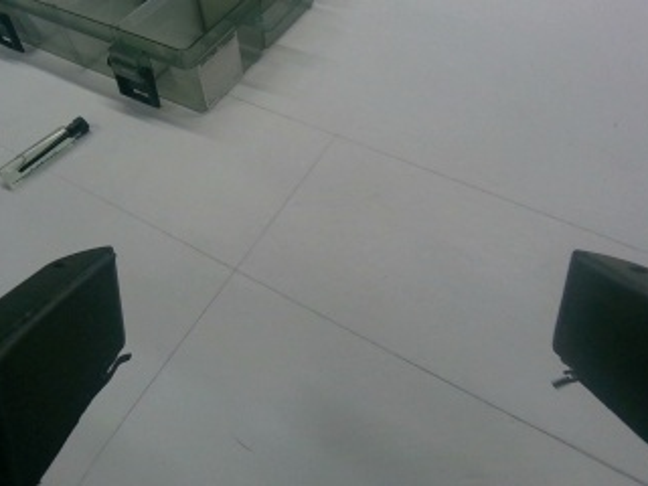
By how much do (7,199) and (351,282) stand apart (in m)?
0.18

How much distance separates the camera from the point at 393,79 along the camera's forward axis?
25.8cm

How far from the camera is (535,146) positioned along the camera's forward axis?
231mm

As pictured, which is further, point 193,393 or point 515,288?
point 515,288

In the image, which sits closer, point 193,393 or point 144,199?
point 193,393

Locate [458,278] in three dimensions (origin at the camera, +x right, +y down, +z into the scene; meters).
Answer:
(0.057, 0.015, 0.191)

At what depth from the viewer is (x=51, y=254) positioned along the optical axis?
0.640 ft

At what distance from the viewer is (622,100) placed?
0.25 m

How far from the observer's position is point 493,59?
10.55 inches

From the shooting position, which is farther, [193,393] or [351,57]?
[351,57]

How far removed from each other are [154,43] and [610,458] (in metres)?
0.26

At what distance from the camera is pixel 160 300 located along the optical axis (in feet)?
0.60

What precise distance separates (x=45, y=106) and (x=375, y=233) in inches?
8.20

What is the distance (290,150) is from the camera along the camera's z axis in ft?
0.75

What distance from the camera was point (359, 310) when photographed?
18.3 cm

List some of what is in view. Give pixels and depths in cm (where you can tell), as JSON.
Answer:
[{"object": "vial", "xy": [41, 152], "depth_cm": 22.1}, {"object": "box", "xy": [150, 31]}]

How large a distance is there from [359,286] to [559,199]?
106mm

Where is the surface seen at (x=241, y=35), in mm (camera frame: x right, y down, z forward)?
(-45, -114, 237)
